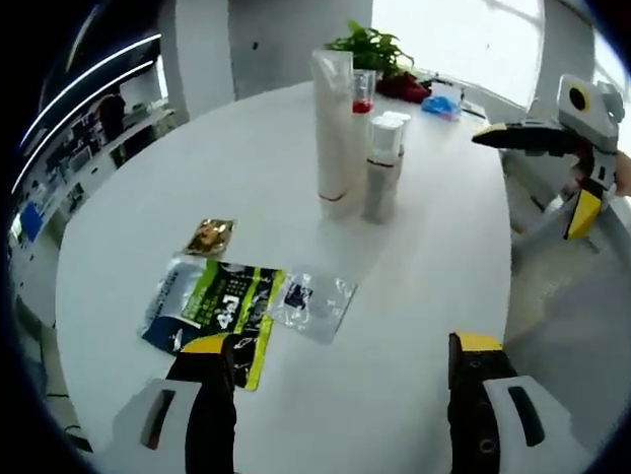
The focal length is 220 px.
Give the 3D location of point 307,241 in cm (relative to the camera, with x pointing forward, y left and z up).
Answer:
(23.9, 0.8, -0.4)

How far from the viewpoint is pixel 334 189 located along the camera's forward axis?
224mm

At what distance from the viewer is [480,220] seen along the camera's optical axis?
242mm

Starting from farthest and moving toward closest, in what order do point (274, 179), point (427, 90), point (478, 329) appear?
point (427, 90), point (274, 179), point (478, 329)

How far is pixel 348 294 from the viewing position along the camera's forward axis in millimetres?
191

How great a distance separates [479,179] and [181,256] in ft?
1.679

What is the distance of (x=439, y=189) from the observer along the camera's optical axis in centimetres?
29.4

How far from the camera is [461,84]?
1263mm

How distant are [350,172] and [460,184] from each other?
0.224 meters

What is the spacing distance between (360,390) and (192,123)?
1038mm

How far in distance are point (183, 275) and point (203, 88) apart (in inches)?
105.29

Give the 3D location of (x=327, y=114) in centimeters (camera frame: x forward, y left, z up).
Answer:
(15.9, -0.8, 10.3)

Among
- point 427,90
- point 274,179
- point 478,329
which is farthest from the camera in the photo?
point 427,90

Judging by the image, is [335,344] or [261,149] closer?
[335,344]

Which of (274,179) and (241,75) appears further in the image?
(241,75)

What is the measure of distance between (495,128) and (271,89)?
3078 mm

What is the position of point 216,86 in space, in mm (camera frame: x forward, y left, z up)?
(1951, 1259, 1836)

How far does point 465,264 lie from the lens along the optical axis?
19.9cm

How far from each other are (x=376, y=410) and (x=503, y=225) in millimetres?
306

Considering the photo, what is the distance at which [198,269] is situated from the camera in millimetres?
219

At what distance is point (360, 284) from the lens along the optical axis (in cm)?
19.7

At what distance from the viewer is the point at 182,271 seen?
0.718ft

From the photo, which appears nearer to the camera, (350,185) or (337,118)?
(337,118)
